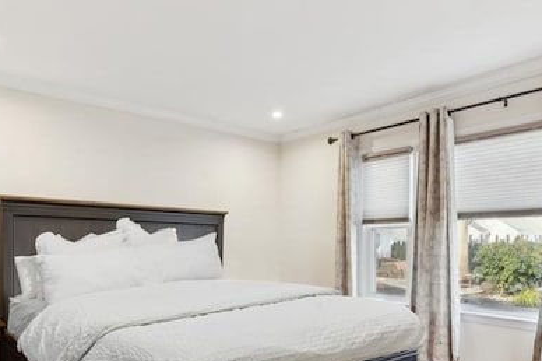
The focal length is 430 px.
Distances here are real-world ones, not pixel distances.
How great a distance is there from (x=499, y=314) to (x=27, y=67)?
402 centimetres

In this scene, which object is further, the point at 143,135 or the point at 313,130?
the point at 313,130

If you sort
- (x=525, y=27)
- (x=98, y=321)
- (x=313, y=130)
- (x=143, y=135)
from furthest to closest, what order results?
(x=313, y=130), (x=143, y=135), (x=525, y=27), (x=98, y=321)

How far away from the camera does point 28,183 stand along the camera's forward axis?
11.0 feet

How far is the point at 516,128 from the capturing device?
342 centimetres

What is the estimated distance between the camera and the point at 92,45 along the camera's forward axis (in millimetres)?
2838

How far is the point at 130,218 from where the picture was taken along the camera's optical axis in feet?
12.3

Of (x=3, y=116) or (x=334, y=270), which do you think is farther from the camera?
(x=334, y=270)

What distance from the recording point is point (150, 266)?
3.11 m

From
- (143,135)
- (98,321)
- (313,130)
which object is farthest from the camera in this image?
(313,130)

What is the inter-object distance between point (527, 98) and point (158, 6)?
268cm

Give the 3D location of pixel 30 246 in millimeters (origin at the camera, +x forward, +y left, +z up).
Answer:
(3170, 1883, -516)

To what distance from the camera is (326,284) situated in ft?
15.1

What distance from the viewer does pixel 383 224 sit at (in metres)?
4.25

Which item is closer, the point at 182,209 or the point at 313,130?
the point at 182,209

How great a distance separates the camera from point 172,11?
248 cm

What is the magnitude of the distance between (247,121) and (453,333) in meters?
2.79

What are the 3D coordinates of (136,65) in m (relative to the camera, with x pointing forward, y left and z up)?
(3.18, 1.00, 0.84)

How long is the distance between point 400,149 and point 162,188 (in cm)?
229

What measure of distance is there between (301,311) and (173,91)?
2.28m

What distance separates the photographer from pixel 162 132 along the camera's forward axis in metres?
4.30

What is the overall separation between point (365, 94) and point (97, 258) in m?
2.64

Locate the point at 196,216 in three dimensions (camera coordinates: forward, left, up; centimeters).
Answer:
(425, 76, -36)
